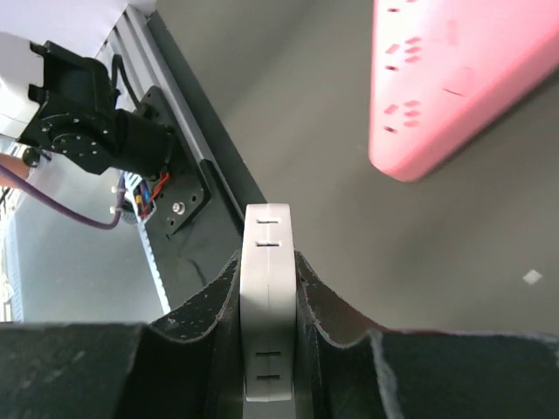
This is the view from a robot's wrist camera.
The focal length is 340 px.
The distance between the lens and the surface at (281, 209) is 12.8 cm.
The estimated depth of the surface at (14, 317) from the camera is 60.0 cm.
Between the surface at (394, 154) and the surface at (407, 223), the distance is 5.0 cm.
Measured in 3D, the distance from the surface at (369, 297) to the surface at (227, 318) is 17.8 cm.
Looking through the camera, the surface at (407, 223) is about 22.9 cm away.
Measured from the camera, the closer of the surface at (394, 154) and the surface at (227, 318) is the surface at (227, 318).
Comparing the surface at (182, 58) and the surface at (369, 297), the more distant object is the surface at (182, 58).
